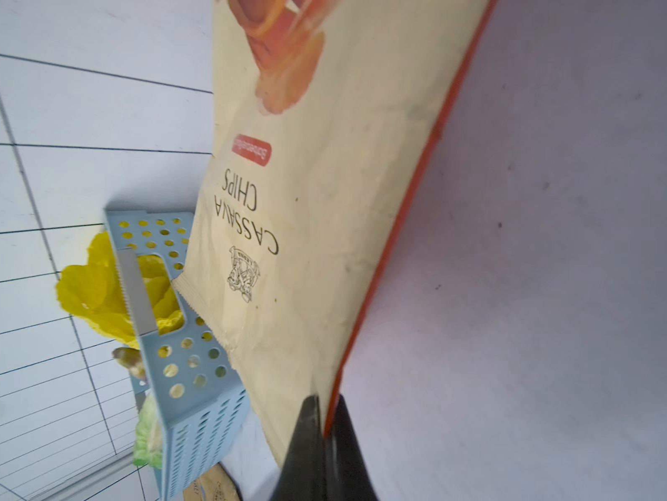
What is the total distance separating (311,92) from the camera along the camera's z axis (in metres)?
0.09

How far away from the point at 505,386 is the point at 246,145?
0.461 ft

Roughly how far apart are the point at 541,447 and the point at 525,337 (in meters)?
0.04

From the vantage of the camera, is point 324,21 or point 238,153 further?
point 238,153

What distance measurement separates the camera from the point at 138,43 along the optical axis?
18.9 centimetres

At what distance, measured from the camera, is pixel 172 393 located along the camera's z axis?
0.616 ft

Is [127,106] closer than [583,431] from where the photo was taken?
No

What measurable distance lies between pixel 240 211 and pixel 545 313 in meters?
0.13

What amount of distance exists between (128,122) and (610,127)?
0.946ft

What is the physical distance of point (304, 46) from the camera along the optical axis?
96 mm

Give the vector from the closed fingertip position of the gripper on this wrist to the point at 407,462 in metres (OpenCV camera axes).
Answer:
(0.039, 0.047, 0.045)

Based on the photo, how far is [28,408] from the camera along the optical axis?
1.355 ft

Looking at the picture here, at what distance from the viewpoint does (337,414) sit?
8.2 centimetres

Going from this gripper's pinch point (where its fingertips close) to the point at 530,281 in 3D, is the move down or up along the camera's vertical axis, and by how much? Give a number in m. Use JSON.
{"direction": "up", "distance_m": 0.042}

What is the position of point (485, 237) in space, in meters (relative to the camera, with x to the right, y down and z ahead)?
(0.052, -0.004, 0.099)

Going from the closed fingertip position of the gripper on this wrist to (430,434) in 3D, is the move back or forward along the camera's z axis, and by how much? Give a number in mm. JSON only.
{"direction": "forward", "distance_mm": 33}

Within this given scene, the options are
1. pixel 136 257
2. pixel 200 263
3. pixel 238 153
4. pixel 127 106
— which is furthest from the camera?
pixel 136 257

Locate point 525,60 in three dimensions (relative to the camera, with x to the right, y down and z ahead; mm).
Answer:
(56, -51, 83)

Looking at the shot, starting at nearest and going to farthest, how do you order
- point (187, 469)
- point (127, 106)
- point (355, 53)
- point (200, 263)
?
1. point (355, 53)
2. point (200, 263)
3. point (127, 106)
4. point (187, 469)

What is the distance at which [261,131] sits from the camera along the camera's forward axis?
0.12 m

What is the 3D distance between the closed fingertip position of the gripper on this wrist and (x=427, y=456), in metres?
0.07

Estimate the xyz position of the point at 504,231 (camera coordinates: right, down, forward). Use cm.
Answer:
(5.6, -0.6, 9.4)

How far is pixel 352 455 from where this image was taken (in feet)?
0.22

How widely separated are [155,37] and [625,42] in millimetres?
247

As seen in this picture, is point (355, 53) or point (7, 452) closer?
point (355, 53)

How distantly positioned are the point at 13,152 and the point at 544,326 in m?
0.33

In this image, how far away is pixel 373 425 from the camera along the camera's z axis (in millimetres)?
154
